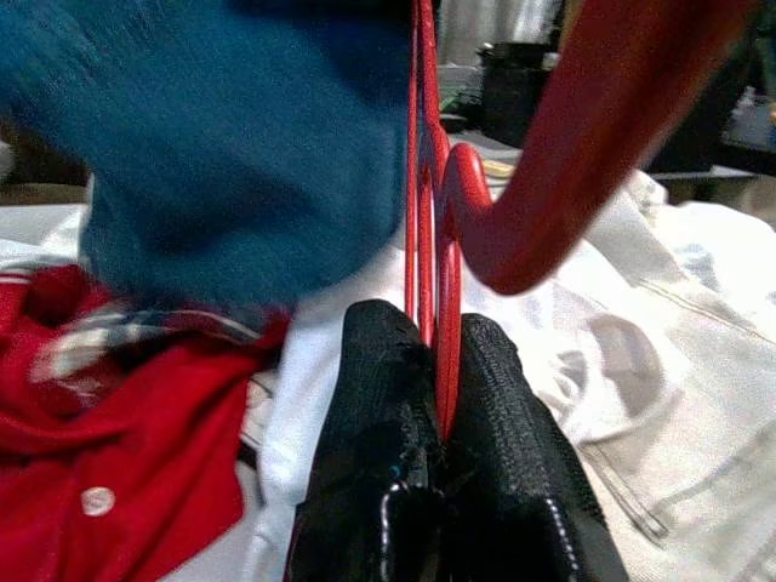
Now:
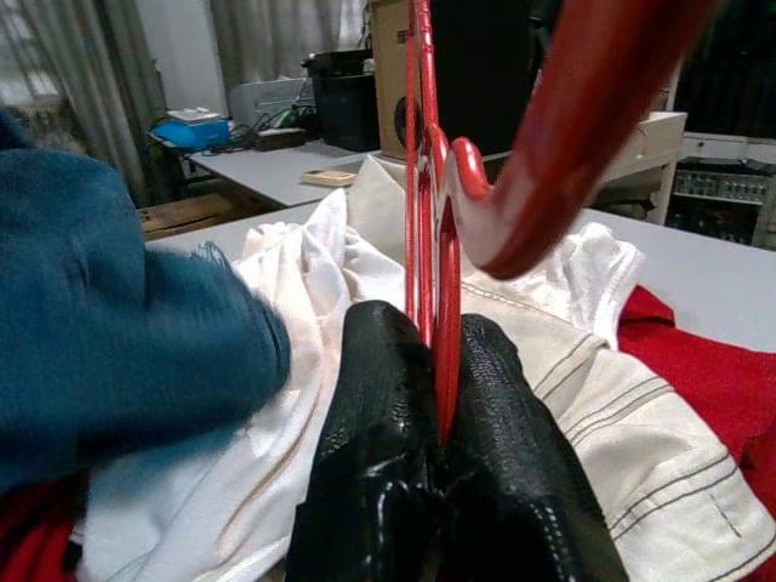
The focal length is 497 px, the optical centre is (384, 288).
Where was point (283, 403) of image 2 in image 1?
hidden
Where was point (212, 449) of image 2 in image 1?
hidden
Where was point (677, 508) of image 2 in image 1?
out of view
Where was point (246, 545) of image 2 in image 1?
hidden
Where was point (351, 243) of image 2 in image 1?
hidden
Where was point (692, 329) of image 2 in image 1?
out of view
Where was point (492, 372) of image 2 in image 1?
on the gripper
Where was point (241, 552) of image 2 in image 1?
hidden
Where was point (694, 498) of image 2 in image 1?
out of view
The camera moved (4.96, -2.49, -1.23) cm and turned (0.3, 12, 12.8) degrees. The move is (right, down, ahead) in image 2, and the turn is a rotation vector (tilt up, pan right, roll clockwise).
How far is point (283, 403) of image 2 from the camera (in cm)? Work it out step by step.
Same point in image 1: hidden, so can't triangulate
Depth by eye ~ 25.4 cm
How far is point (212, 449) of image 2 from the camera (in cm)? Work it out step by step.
Same point in image 1: hidden, so can't triangulate
Depth by eye ~ 22.6 cm
